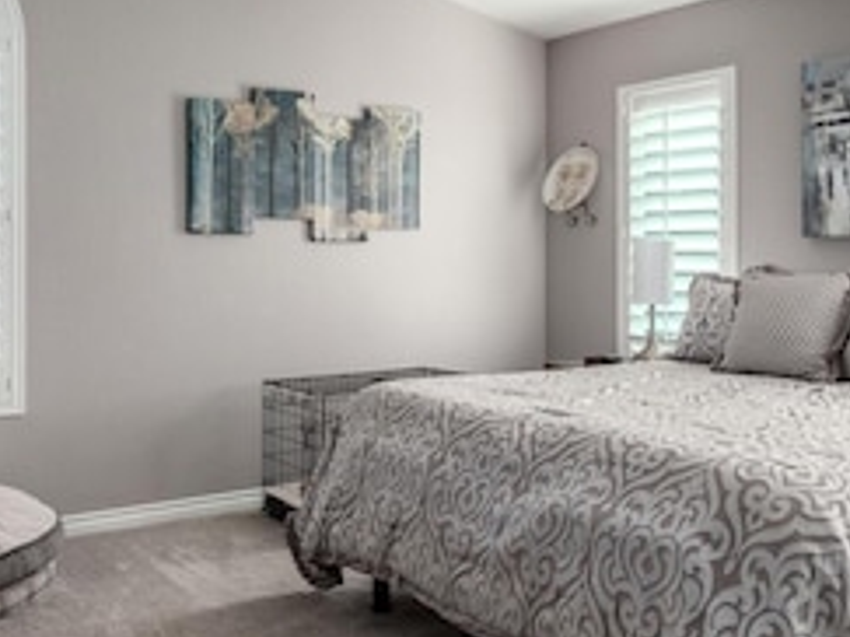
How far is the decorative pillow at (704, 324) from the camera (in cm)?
435.9
